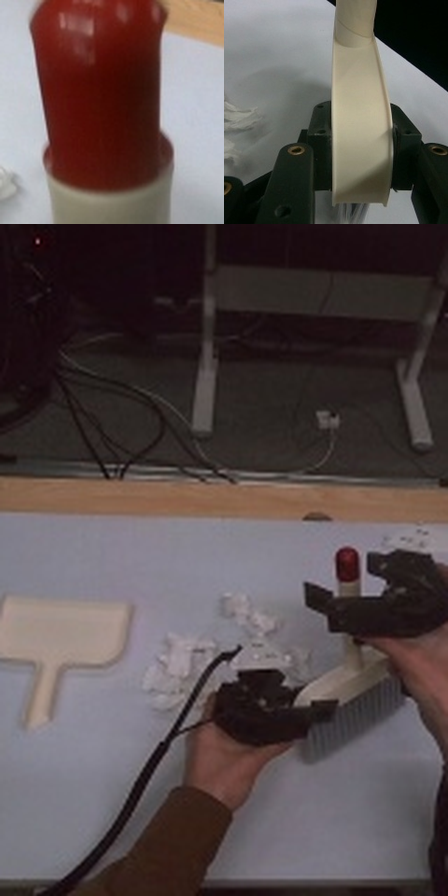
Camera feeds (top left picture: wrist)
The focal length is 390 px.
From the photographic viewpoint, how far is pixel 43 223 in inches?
10.95

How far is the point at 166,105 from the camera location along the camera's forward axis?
1.114 feet

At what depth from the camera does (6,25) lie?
43.8cm

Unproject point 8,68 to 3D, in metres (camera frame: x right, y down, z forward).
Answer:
(-0.108, -0.045, 0.390)

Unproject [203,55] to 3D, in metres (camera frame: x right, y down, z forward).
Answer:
(0.086, -0.054, 0.377)

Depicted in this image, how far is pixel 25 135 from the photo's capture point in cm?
33.1

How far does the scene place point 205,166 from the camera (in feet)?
0.980

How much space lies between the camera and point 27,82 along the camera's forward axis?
373 millimetres

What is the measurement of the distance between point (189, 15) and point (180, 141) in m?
0.195

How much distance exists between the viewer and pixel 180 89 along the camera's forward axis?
13.83 inches

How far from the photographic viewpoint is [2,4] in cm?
46.8

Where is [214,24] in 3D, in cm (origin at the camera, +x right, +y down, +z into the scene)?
(11.3, -9.8, 43.8)

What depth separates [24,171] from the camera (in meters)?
0.307
